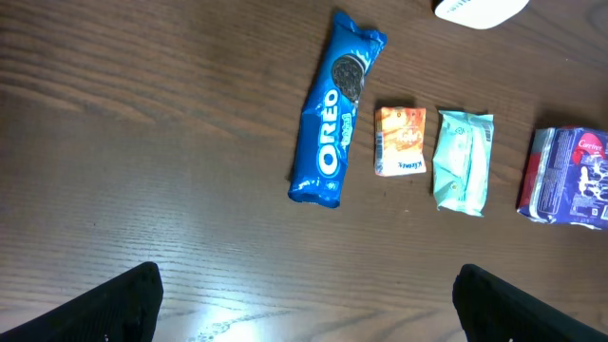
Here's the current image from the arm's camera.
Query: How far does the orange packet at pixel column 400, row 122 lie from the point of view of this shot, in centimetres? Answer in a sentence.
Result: Seen from the camera, the orange packet at pixel column 400, row 122 lies at a depth of 33.0cm.
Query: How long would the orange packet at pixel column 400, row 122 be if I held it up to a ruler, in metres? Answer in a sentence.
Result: The object referred to as the orange packet at pixel column 400, row 122 is roughly 0.072m long.
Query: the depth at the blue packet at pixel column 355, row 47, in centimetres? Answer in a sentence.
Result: In this image, the depth of the blue packet at pixel column 355, row 47 is roughly 30.8cm.
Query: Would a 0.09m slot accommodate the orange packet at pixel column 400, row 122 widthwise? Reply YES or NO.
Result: YES
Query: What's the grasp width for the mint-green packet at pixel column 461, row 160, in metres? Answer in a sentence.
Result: Width-wise, the mint-green packet at pixel column 461, row 160 comes in at 0.066m.
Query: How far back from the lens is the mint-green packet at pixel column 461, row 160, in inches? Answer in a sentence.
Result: The mint-green packet at pixel column 461, row 160 has a depth from the camera of 14.2in.
